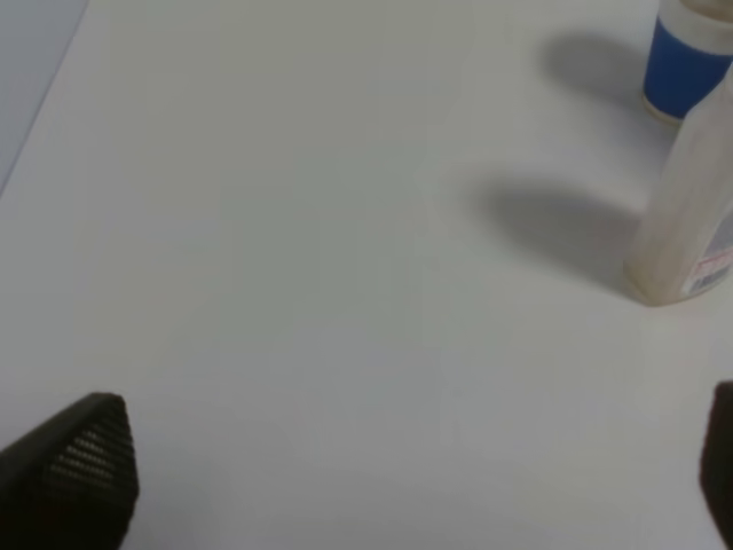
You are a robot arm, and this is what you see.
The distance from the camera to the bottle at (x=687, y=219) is 34.2cm.
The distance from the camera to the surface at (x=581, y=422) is 35.6cm.
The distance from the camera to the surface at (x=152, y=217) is 45.2cm.
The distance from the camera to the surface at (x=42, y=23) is 52.8cm.
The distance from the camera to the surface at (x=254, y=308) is 40.7cm.
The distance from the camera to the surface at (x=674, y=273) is 37.2cm.
